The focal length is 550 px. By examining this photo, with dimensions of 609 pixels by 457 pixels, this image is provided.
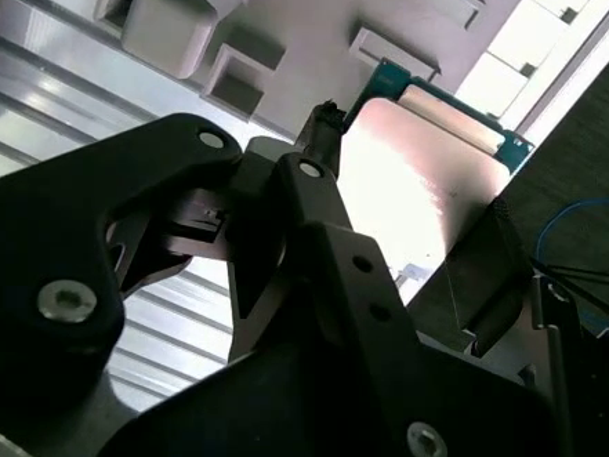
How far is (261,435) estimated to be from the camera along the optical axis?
0.220 ft

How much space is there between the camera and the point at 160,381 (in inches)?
21.32

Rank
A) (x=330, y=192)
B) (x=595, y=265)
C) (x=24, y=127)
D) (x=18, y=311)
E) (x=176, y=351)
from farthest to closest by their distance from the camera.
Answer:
(x=595, y=265), (x=176, y=351), (x=24, y=127), (x=330, y=192), (x=18, y=311)

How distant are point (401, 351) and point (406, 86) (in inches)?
3.69

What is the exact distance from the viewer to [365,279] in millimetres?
87

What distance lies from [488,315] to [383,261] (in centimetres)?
5.5

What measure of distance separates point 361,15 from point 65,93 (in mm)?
208

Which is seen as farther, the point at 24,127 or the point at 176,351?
the point at 176,351

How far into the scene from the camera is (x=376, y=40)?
0.325 m

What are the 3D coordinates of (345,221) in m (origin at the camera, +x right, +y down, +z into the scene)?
(0.008, -0.001, 0.106)

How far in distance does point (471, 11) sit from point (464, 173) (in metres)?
0.196

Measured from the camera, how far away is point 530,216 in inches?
52.27

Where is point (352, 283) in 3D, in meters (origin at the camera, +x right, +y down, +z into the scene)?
(0.008, 0.009, 0.085)

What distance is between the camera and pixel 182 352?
519mm

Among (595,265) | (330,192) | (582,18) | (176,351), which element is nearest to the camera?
(330,192)

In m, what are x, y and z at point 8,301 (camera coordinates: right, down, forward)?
(-0.033, 0.008, 0.065)

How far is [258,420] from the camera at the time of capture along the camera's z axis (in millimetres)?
69

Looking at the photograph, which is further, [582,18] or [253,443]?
[582,18]

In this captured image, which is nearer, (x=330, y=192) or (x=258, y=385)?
(x=258, y=385)

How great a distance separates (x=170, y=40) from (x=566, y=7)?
0.788ft

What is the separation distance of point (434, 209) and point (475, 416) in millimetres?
87

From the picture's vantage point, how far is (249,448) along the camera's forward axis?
0.065 meters

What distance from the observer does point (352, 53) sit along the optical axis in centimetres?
32.8
